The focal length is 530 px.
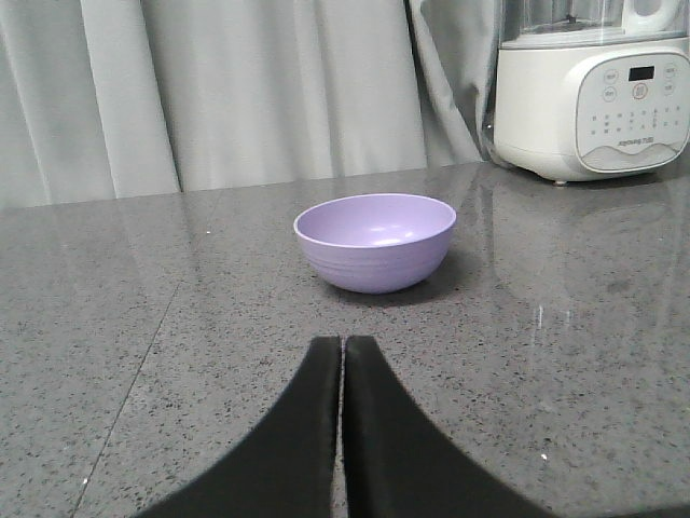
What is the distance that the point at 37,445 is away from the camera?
30.7cm

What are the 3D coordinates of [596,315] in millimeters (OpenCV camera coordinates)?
(180, 53, 390)

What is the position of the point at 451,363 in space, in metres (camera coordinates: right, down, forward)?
(0.068, 0.078, 0.348)

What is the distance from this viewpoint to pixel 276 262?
0.531 metres

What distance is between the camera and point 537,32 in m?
0.717

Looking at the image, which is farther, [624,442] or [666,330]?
[666,330]

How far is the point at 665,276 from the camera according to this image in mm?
438

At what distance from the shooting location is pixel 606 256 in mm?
484

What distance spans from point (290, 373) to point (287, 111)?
0.540 metres

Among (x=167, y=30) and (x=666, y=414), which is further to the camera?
(x=167, y=30)

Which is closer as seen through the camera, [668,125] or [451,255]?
[451,255]

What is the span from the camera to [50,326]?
44.3 centimetres

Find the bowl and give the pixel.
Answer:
(375,241)

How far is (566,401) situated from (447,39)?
0.654 meters

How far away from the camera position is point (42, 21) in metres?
0.733

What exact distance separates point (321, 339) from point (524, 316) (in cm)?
31.6

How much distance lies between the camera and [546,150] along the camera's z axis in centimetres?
67.3

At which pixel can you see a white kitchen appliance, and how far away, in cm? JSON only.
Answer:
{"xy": [591, 92], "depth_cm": 61.4}

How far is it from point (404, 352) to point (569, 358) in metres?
0.103
